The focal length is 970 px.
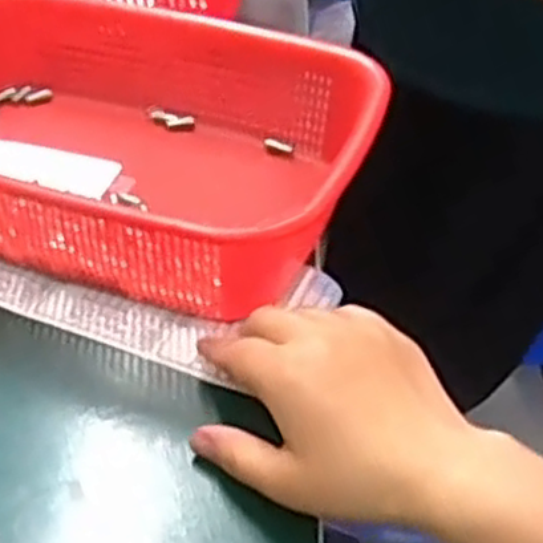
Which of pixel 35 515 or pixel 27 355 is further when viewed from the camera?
pixel 27 355

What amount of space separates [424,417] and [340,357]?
41 mm

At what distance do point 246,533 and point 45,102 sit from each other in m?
0.357

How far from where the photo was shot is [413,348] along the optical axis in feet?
1.374

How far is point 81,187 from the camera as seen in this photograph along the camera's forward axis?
0.564 metres

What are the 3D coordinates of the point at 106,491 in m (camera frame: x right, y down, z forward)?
(-0.072, 0.096, 0.419)

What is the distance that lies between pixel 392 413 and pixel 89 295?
0.191 meters

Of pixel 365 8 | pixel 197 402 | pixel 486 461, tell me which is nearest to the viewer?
pixel 486 461

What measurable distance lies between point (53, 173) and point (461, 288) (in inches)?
22.78

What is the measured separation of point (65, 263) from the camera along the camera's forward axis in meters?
0.501

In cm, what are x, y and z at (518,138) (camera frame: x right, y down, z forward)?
(23.0, -12.4, 94.3)

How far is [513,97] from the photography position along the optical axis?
906 millimetres

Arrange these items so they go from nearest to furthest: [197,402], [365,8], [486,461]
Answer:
1. [486,461]
2. [197,402]
3. [365,8]

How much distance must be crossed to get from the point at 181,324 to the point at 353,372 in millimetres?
126

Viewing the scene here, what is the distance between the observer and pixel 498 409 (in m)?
1.374

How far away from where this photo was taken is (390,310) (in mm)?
1054

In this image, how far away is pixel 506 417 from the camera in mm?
1380

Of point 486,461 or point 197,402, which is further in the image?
point 197,402

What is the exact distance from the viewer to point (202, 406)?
1.514ft

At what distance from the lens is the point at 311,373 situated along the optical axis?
39.7 centimetres

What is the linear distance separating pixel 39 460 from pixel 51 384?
4.4cm

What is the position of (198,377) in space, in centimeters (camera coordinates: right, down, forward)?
(-3.6, 5.2, 47.3)

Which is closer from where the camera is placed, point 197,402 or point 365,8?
point 197,402
